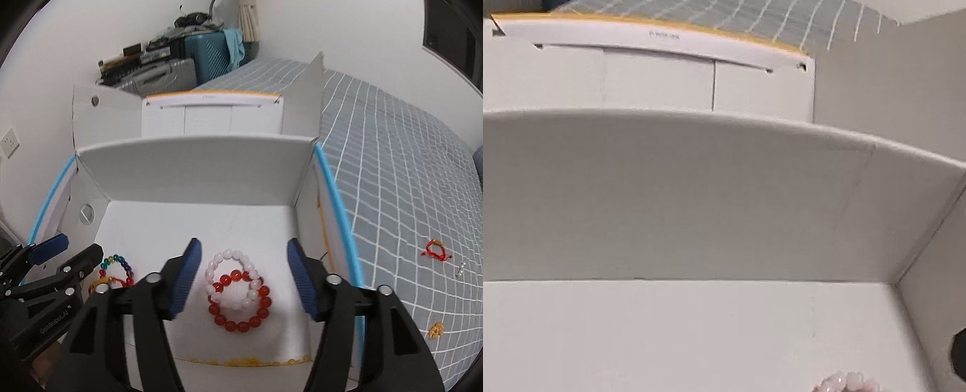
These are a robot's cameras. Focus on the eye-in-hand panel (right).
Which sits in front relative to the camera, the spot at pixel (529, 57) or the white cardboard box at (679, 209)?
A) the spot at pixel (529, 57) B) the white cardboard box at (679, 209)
B
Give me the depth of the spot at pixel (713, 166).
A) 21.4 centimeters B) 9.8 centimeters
A
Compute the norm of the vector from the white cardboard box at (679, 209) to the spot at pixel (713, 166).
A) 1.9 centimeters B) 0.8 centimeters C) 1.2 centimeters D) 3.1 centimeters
D
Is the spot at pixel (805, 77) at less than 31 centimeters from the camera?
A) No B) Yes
A
